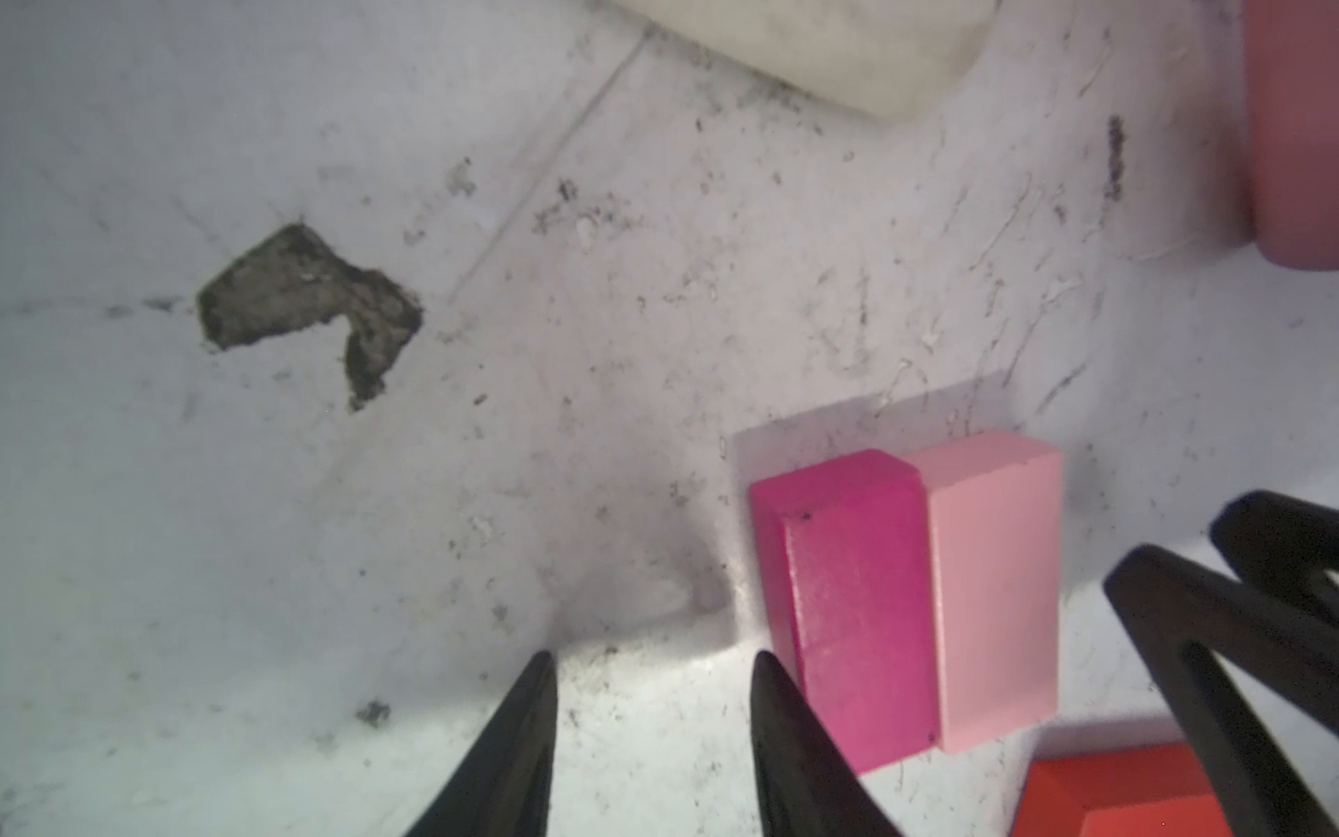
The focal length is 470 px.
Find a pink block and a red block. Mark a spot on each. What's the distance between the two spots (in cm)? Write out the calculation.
Pink block: at (839, 515), depth ≈ 8.5 cm
Red block: at (1141, 792), depth ≈ 12.2 cm
Gap across the image ≈ 11.9 cm
Depth gap = 12.2 - 8.5 = 3.7 cm
Total distance = √(gap across the image² + depth gap²) = √(11.9² + 3.7²) = 12.5 cm
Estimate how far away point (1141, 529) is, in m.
0.118
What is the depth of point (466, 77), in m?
0.074
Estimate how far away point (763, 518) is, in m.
0.092
